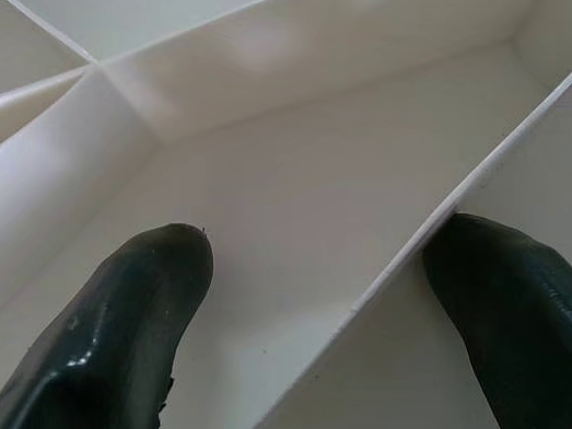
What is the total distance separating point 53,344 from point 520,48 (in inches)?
4.57

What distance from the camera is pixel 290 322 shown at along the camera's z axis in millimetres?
97

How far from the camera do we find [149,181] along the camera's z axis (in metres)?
0.122

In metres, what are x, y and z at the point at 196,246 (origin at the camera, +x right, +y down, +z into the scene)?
(-0.018, 0.007, 0.090)

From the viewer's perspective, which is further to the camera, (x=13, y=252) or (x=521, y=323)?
(x=13, y=252)

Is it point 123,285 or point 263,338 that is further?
point 263,338

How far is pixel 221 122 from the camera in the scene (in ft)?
0.406

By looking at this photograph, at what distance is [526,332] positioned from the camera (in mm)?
67

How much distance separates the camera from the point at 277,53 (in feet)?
0.362

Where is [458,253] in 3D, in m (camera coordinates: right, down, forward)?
(0.032, 0.007, 0.082)

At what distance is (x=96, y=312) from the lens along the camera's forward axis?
6.1 centimetres

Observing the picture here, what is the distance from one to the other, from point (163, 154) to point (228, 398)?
2.68 inches

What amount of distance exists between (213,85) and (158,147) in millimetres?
24

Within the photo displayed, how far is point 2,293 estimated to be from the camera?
109 mm

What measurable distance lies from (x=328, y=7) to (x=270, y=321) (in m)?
0.073

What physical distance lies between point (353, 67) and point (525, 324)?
0.074 metres

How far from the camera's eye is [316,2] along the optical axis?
102mm

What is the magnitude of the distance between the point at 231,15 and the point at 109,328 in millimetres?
77

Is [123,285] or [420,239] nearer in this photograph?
[123,285]

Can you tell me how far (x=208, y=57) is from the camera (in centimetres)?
11.1

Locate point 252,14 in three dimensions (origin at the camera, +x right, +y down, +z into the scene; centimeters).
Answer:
(-0.8, -4.6, 10.4)
